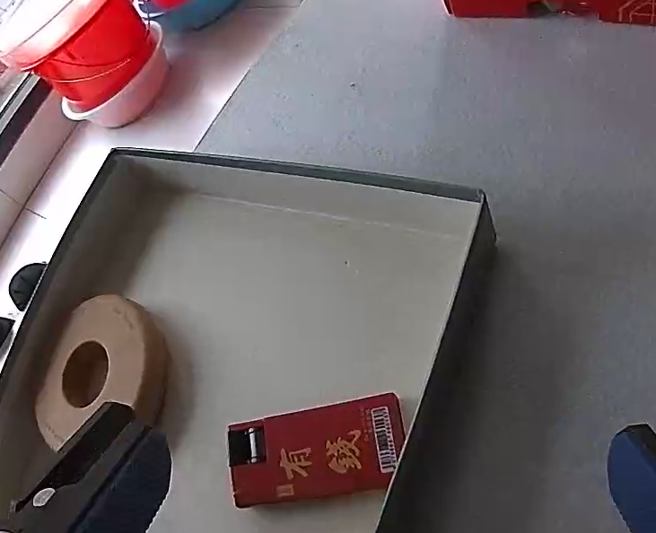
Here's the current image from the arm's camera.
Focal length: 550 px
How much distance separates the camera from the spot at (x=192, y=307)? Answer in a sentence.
It's roughly 10.2 inches from the lens.
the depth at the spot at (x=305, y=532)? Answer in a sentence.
The camera is 7.6 inches from the spot at (x=305, y=532).
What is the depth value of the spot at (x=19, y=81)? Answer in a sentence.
It's about 52.9 inches away.
